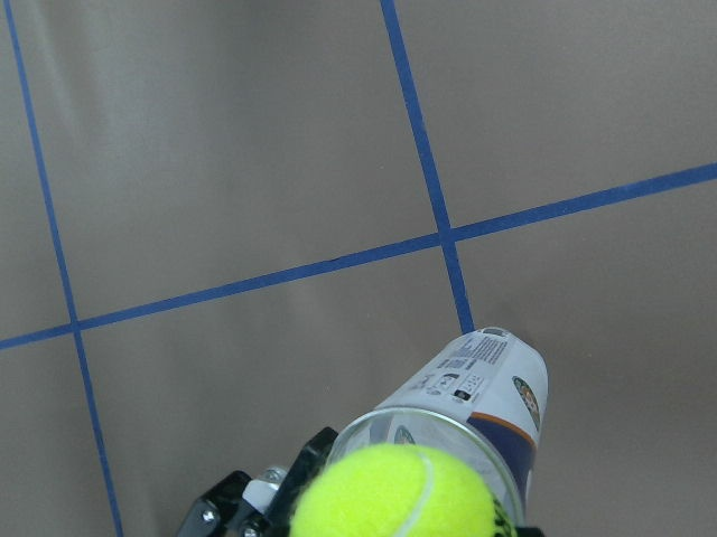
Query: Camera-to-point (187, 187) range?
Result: 0.476 metres
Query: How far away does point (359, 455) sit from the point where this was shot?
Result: 0.145 metres
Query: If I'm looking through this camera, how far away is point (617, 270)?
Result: 0.348 metres
